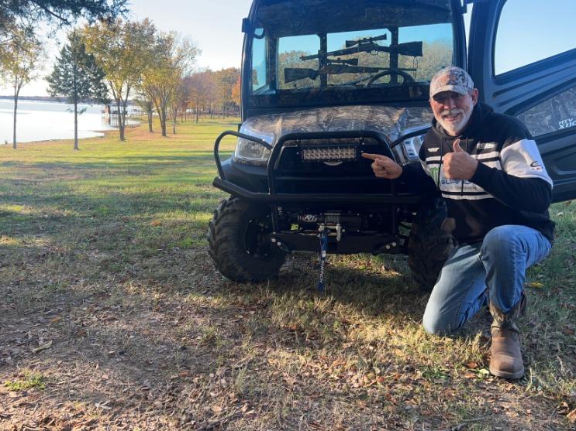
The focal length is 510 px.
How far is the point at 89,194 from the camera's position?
9873 millimetres

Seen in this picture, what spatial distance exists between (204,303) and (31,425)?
164cm

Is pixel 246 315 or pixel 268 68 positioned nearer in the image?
pixel 246 315

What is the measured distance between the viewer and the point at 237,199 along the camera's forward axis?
3.95 metres

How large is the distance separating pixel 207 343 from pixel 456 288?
61.2 inches

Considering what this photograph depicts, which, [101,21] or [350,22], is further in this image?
[101,21]

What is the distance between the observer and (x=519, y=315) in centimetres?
285

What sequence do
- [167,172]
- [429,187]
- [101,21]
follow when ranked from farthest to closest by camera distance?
[167,172]
[101,21]
[429,187]

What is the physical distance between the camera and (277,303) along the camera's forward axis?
3775mm

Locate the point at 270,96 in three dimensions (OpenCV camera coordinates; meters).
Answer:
(-0.15, -1.01, 4.33)

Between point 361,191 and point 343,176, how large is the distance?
16cm

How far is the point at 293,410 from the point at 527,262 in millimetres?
1506

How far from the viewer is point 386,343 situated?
308 centimetres

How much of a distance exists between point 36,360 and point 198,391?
3.47ft

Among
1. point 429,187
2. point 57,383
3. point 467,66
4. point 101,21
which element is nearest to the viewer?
point 57,383

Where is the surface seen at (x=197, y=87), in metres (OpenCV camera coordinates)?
(-11.22, -15.84, 63.49)

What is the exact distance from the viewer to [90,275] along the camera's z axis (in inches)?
180

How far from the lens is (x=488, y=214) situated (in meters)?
2.95

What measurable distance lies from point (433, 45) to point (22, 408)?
3651mm

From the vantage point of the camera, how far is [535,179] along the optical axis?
2653 mm

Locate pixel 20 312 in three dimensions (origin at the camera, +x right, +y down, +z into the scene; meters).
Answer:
(-1.94, 0.70, 3.73)

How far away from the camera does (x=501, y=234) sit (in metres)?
2.75

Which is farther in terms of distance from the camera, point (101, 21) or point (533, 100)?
point (101, 21)
